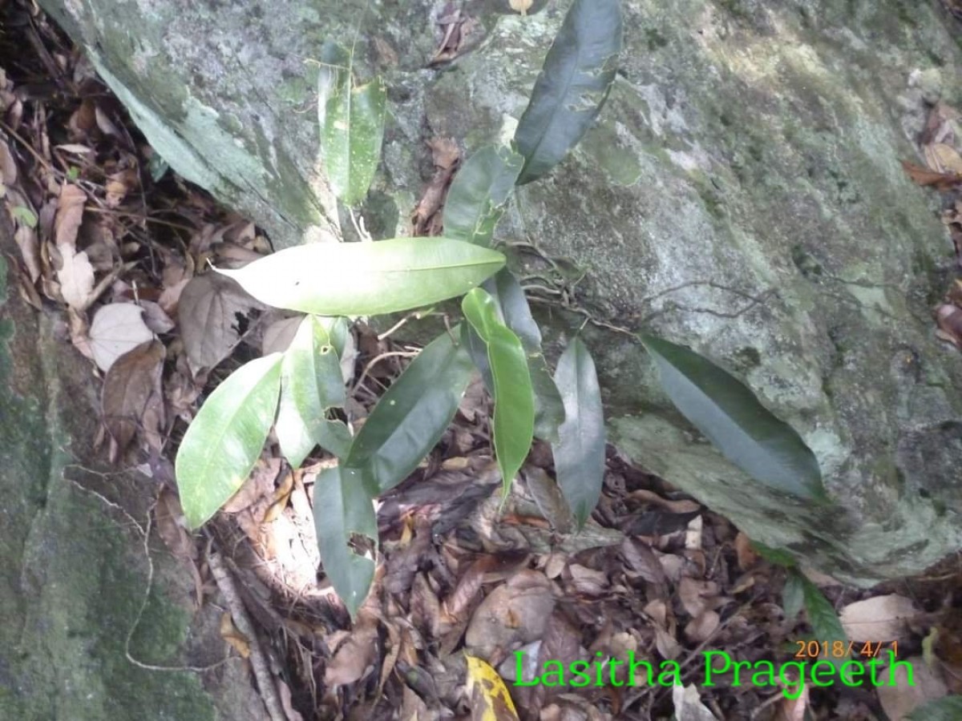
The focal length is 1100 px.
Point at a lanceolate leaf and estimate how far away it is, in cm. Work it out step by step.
Position in the image: (366, 274)
Endpoints: (220, 272), (503, 264)
Apparent span = √((503 − 220)² + (272 − 264)²) = 283 px
Real span ≈ 13.4 cm
Depth = focal length × real span / apparent span = 1100 × 13.4 / 283 = 52.1 cm
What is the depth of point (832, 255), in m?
0.698
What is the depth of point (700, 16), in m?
0.716
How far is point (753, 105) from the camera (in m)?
0.713
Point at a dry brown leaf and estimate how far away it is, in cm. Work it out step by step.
Position in the image: (133, 394)
Endpoints: (112, 461), (149, 340)
Apparent span = √((149 − 112)² + (461 − 340)²) = 127 px
Real span ≈ 9.3 cm
Depth = focal length × real span / apparent span = 1100 × 9.3 / 127 = 80.6 cm
